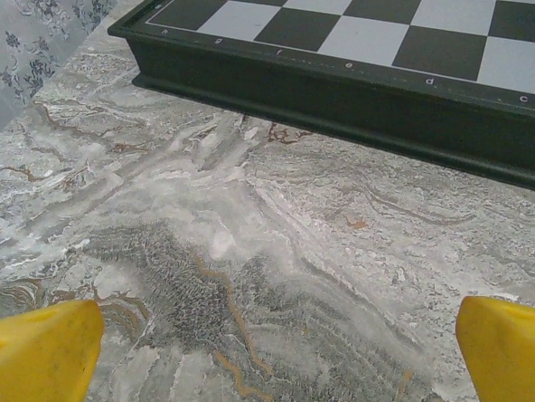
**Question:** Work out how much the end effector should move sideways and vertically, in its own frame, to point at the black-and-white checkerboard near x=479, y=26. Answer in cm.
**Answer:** Move the gripper 10.9 cm to the right and 6.7 cm up.

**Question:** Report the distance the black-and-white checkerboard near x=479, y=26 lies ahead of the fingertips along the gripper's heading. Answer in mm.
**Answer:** Roughly 140 mm.

